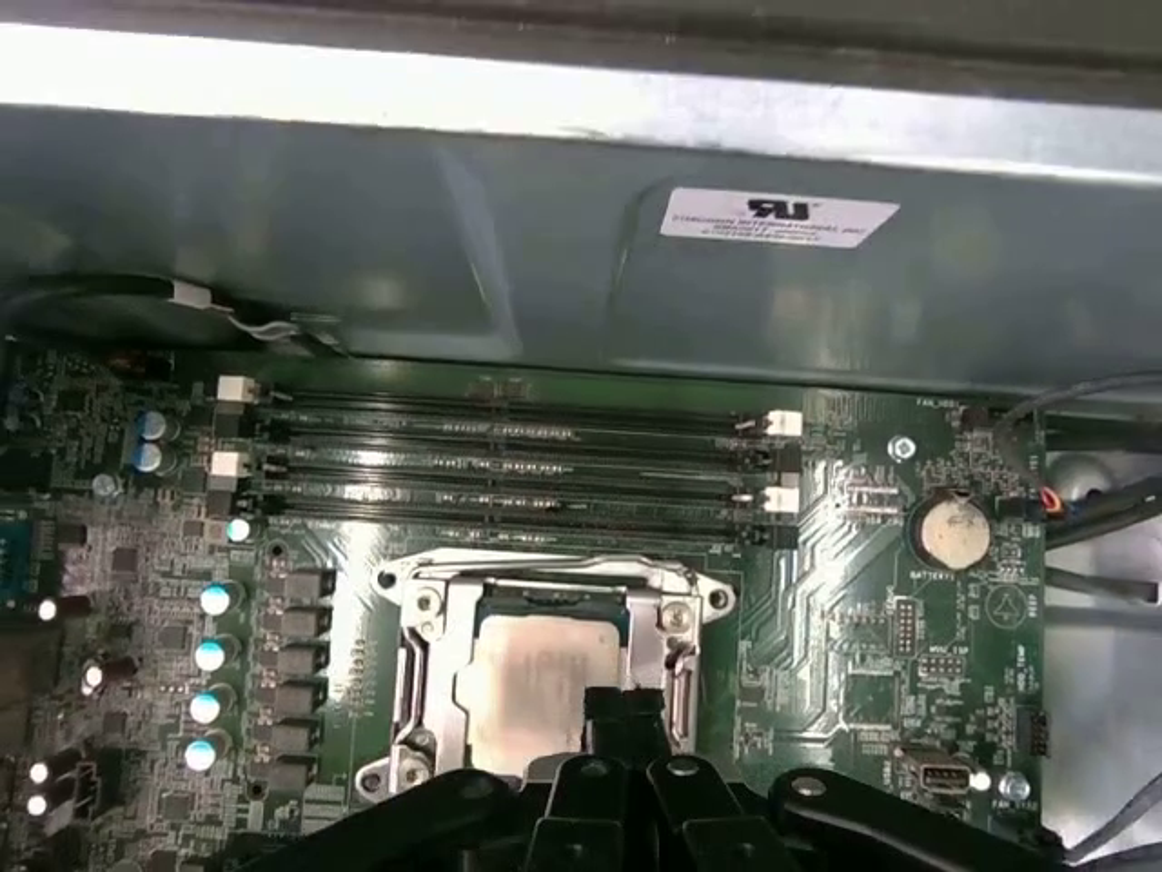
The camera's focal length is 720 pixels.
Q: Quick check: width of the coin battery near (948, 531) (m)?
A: About 0.024 meters.
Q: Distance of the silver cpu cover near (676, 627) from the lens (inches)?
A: About 7.8 inches.
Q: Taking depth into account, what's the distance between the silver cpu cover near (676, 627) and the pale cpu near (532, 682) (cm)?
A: About 4.2 centimeters.
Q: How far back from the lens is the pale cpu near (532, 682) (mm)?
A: About 194 millimeters.
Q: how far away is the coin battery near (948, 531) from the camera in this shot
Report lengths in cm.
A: About 20.3 centimeters.
